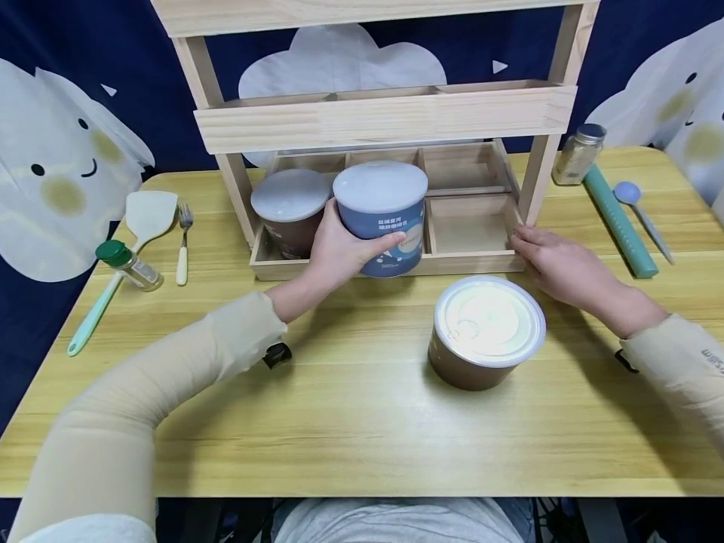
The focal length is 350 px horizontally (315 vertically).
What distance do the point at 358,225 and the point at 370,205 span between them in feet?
0.100

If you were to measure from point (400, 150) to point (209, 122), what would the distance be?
0.342m

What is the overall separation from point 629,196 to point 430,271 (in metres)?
0.361

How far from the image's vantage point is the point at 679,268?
0.488 m

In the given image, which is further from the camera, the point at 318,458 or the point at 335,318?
the point at 335,318

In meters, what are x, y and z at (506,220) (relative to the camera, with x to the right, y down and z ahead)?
(0.230, -0.091, 0.556)

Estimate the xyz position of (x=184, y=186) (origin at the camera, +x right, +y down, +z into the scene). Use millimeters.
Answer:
(-356, -190, 720)

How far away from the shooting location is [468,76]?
0.569 m

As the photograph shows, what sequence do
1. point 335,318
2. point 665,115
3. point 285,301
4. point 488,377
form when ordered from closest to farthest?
point 285,301
point 488,377
point 335,318
point 665,115

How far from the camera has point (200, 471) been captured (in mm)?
402

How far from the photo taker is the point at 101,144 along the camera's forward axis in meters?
0.643

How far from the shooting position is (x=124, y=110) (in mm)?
628

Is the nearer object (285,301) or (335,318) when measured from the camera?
(285,301)

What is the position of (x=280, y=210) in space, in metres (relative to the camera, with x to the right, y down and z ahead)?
(-0.103, -0.086, 0.453)

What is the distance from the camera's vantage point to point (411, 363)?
1.485ft

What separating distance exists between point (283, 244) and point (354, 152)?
251mm

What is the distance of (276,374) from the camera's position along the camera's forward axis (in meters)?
0.458

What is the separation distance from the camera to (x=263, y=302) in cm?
35.1

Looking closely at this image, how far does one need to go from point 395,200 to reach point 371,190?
1.21 inches

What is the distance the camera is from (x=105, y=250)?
48.4 centimetres

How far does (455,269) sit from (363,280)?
5.35 inches

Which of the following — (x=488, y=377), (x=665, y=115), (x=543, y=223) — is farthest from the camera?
(x=665, y=115)

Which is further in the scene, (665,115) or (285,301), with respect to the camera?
(665,115)
